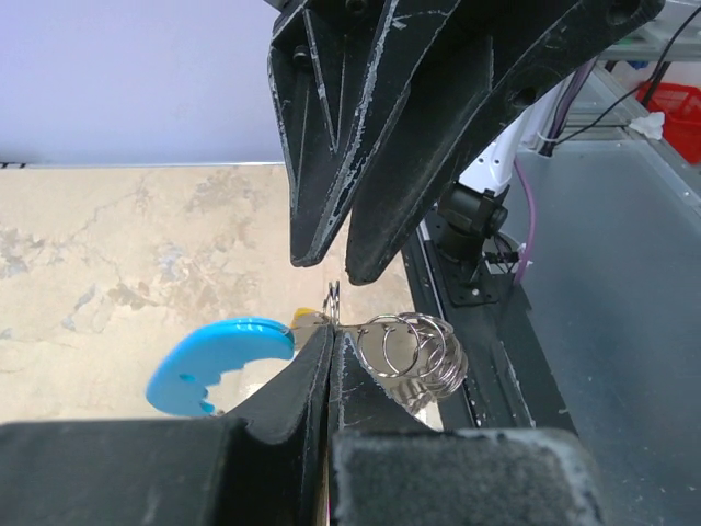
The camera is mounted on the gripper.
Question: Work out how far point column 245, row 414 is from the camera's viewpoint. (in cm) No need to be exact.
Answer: 8

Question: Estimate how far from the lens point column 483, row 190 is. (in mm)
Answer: 526

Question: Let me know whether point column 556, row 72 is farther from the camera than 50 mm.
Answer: yep

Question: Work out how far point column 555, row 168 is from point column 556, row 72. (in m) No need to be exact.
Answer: 0.77

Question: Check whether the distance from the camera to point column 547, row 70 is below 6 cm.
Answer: nope

